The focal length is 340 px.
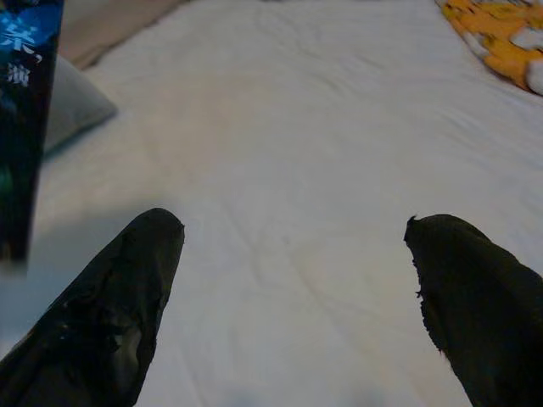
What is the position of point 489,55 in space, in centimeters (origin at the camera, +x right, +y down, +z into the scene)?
(38.1, -25.7, 59.8)

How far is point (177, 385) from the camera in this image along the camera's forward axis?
0.234 m

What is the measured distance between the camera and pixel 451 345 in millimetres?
81

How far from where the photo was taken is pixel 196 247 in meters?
0.316

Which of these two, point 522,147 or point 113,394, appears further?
point 522,147

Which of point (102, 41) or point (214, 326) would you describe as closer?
point (214, 326)

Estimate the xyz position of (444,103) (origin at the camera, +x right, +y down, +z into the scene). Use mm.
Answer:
(253, -145, 503)

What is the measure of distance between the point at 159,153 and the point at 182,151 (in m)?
0.029

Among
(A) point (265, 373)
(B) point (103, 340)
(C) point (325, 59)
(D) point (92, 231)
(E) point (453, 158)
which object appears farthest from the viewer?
(C) point (325, 59)

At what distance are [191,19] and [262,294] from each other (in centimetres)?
77.0

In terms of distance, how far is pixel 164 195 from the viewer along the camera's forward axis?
36.6 cm

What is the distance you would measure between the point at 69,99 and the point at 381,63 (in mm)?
501

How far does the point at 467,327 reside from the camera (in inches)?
2.94

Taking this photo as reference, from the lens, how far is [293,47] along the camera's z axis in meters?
0.676

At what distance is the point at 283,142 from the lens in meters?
0.438

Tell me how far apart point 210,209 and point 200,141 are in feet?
0.425

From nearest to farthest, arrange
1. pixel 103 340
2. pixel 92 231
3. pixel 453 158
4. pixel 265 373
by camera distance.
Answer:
1. pixel 103 340
2. pixel 265 373
3. pixel 92 231
4. pixel 453 158

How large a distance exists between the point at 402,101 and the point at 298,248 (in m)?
0.326

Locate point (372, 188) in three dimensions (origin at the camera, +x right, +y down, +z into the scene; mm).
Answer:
(109, -15, 373)

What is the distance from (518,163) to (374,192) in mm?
184

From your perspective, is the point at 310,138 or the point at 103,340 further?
the point at 310,138

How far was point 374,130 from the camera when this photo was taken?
0.458m

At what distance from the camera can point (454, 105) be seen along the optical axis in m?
0.498
